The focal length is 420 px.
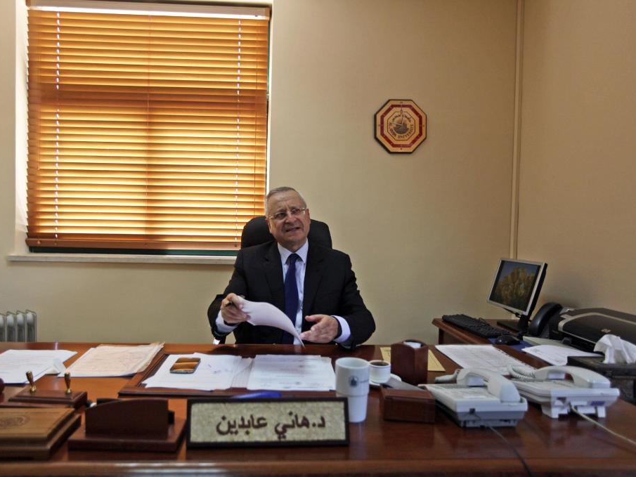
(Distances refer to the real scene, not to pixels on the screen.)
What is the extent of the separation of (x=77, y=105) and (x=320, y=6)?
171 centimetres

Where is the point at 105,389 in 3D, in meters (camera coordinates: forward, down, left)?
(1.03, 0.37, 0.52)

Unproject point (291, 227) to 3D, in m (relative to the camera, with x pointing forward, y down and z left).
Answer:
(1.83, -0.05, 0.12)

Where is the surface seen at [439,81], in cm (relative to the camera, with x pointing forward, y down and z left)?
(278, -103, -79)

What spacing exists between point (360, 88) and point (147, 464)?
250 centimetres

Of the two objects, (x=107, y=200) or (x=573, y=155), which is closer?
(x=573, y=155)

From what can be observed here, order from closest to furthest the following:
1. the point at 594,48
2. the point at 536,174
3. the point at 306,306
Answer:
the point at 306,306 → the point at 594,48 → the point at 536,174

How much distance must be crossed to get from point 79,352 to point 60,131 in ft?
6.50

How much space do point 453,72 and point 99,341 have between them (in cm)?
287

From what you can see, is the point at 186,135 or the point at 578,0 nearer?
the point at 578,0

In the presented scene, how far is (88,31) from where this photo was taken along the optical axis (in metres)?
2.75

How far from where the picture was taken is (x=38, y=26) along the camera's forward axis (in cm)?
272

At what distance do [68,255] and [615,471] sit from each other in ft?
9.37

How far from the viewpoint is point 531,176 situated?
105 inches

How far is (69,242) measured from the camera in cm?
274

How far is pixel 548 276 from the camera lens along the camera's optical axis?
2.46 meters

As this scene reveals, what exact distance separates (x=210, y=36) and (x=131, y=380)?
2436 millimetres

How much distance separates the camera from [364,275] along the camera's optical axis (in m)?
2.80

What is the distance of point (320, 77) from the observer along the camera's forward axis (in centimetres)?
272

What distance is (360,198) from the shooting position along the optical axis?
2770 mm

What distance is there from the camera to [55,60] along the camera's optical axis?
2.74 meters

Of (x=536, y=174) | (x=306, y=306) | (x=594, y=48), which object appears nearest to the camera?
(x=306, y=306)

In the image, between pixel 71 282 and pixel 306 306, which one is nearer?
pixel 306 306
